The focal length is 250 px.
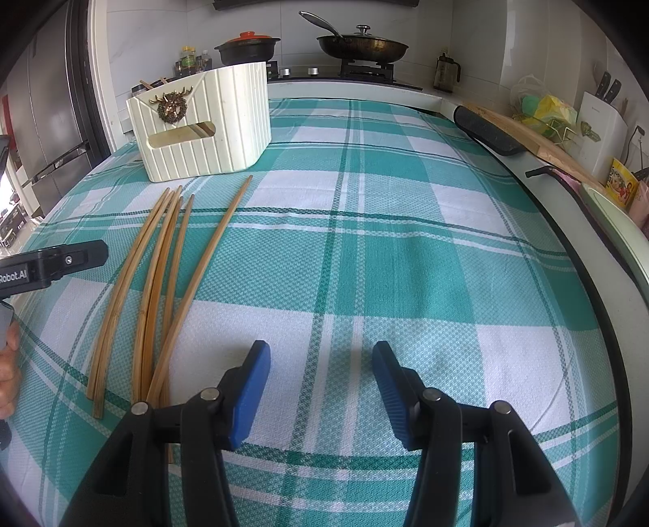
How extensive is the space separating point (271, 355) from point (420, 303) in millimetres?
89

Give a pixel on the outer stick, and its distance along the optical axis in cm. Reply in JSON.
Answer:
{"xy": [202, 264], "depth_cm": 15.9}

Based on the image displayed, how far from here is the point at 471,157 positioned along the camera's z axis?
311mm

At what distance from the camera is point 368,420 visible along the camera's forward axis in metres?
0.100

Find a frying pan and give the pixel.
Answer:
(361, 44)

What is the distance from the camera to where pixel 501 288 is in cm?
14.6

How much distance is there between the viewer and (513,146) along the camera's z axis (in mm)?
241

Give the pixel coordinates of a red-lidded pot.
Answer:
[247,46]

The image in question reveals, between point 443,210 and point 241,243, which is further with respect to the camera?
point 443,210

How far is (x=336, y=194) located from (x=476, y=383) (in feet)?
0.604

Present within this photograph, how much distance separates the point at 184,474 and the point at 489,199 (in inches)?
12.78

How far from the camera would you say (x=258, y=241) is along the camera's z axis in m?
0.176

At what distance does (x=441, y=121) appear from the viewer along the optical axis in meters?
0.455

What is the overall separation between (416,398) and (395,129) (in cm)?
43.8

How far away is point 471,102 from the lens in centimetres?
60.9

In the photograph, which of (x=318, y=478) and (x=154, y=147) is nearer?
(x=318, y=478)

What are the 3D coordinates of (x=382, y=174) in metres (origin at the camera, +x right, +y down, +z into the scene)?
(0.067, -0.113, 0.243)

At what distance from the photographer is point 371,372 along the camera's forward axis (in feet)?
0.378

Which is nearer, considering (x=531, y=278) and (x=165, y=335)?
(x=165, y=335)

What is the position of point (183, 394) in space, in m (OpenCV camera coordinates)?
(-0.070, 0.059, 0.104)
